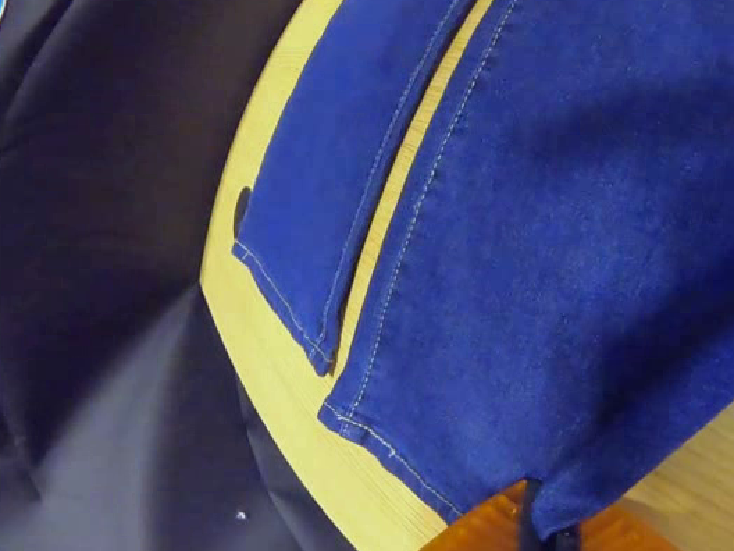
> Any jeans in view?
Yes.
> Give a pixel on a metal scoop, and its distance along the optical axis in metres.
The camera can't see the metal scoop from here.
